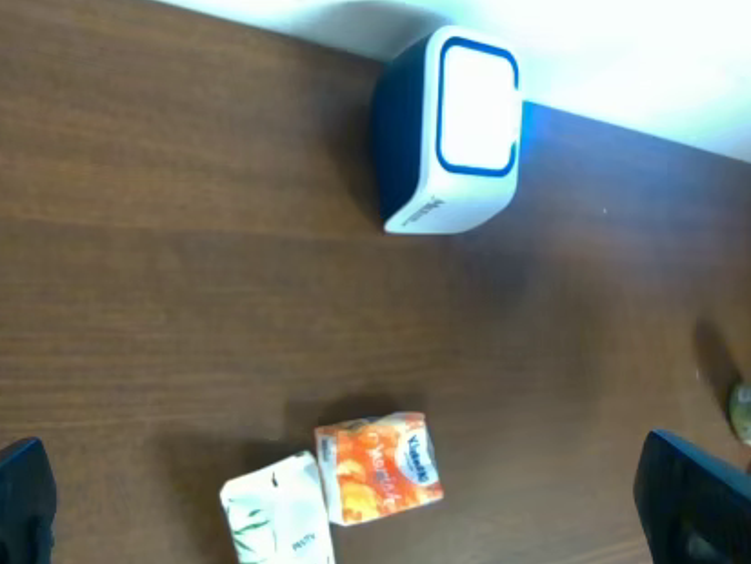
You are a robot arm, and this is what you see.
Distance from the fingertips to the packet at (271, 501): 22.4 cm.
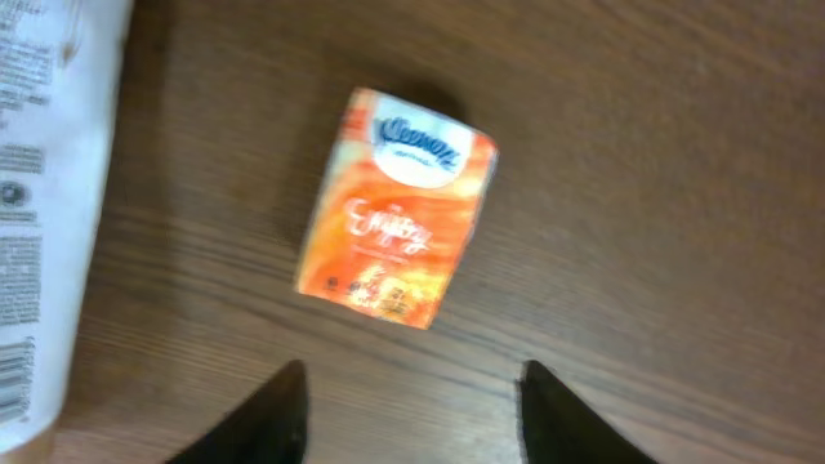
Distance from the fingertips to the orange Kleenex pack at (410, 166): 7.4 cm.
